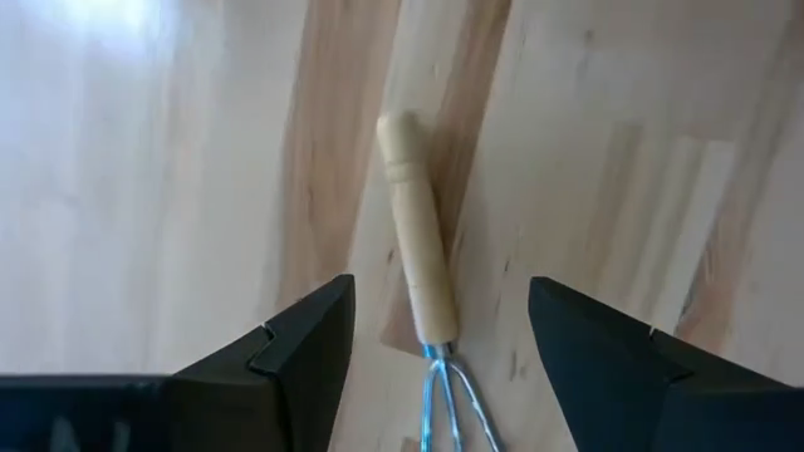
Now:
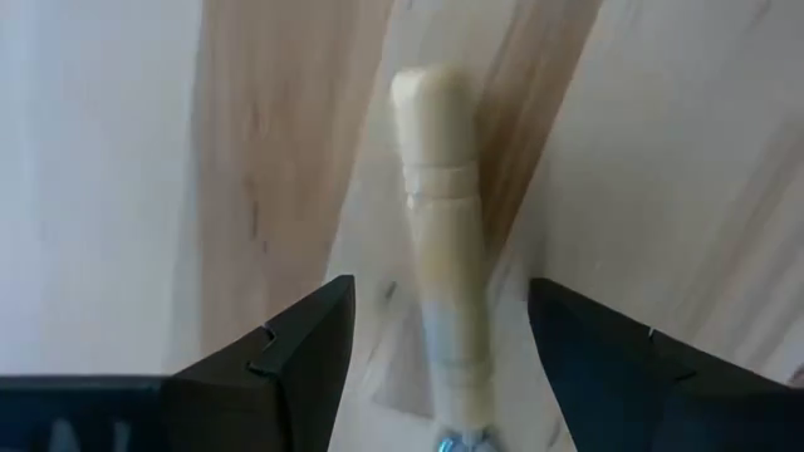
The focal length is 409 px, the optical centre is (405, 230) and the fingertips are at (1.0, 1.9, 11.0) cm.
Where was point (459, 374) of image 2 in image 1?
[430, 306]
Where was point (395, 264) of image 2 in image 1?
[390, 238]
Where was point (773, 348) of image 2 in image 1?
[659, 289]
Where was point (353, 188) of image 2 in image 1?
[366, 192]
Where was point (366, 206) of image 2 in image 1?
[373, 203]
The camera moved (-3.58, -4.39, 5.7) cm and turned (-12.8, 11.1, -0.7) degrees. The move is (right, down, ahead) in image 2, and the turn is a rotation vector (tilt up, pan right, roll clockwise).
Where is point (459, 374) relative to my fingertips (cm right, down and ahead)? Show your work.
In image 1: (430, 306)
Lens distortion: small
Corrected for the turn = (430, 306) rotated by (12.8, -11.1, 0.7) degrees = (350, 214)
Parallax in y = 214 - 374 = -160 px
Pixels from centre = 214 - 230 = -16 px
Depth = (focal length × move down - pixels from centre × move ahead) / parallax = (409 × (-4.39) - (-16) × 5.7) / (-160) = (-1795.51 - (-91.2)) / (-160) = -1704.31 / (-160) = 10.7 cm
Right of the camera = (x - centre x) × depth / focal length = (459 - 405) × 10.7 / 409 = 1.4 cm
Down from the camera = (y - centre y) × depth / focal length = (374 - 230) × 10.7 / 409 = 3.8 cm
From the fingertips = (right, down, depth) - fingertips = (1.4, 3.8, 10.7) - (1.0, 1.9, 11.0) = (0.4, 1.9, -0.3) cm
Between the fingers? maybe
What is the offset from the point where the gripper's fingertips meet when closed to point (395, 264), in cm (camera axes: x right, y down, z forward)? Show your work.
In image 1: (390, 238)
Lens distortion: small
Corrected for the turn = (390, 238) rotated by (12.8, -11.1, 0.7) degrees = (308, 143)
Parallax in y = 143 - 264 = -121 px
Pixels from centre = 143 - 230 = -87 px
Depth = (focal length × move down - pixels from centre × move ahead) / parallax = (409 × (-4.39) - (-87) × 5.7) / (-121) = (-1795.51 - (-495.9)) / (-121) = -1299.61 / (-121) = 10.7 cm
Right of the camera = (x - centre x) × depth / focal length = (395 - 405) × 10.7 / 409 = -0.3 cm
Down from the camera = (y - centre y) × depth / focal length = (264 - 230) × 10.7 / 409 = 0.9 cm
From the fingertips = (right, down, depth) - fingertips = (-0.3, 0.9, 10.7) - (1.0, 1.9, 11.0) = (-1.3, -1.0, -0.3) cm
Between the fingers? maybe
